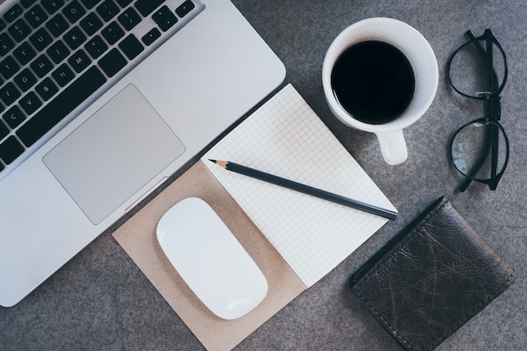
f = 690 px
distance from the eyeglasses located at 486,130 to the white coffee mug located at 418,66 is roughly 112 mm
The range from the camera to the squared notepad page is 600 mm.
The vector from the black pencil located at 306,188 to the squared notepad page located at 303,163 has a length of 23 mm.
